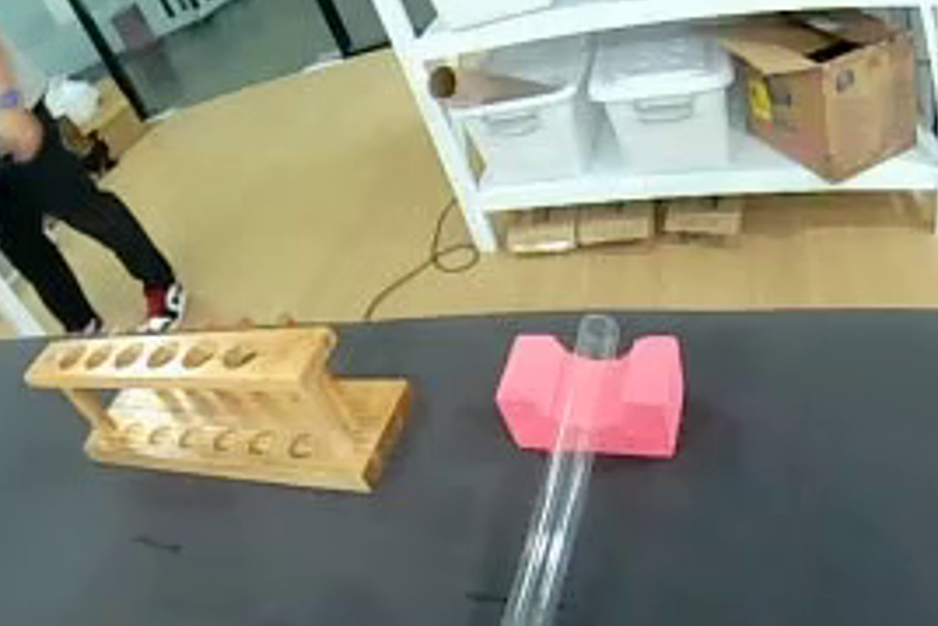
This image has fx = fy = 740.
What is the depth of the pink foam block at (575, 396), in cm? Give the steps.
Actual size ≈ 8.3 cm
Edges: (498, 396), (680, 396)
Size in pixels = 680 − 498 = 182 px
Distance = focal length × actual size / size in pixels = 740 × 8.3 / 182 = 33.7 cm
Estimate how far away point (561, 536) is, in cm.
30.6
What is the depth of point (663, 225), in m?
1.65
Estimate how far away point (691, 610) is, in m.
0.28
